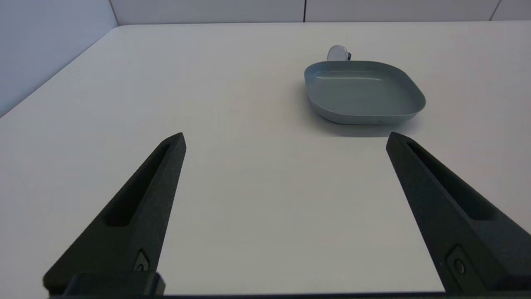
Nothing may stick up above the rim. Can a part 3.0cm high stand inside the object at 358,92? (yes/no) no
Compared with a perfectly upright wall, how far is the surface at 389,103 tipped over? approximately 85 degrees
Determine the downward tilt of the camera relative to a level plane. approximately 41 degrees
